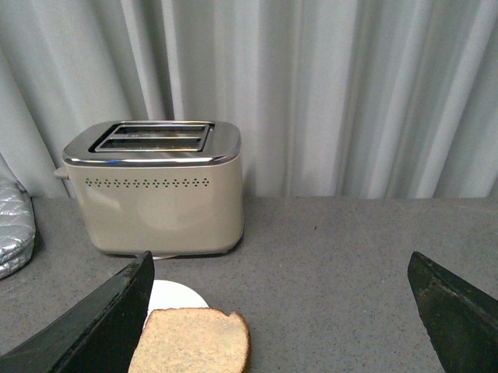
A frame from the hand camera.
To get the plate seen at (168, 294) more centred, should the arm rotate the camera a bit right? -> no
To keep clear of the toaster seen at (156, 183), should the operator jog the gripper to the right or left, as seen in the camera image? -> right
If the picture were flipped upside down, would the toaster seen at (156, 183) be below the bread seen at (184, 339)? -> yes
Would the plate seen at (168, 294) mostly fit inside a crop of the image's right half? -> no
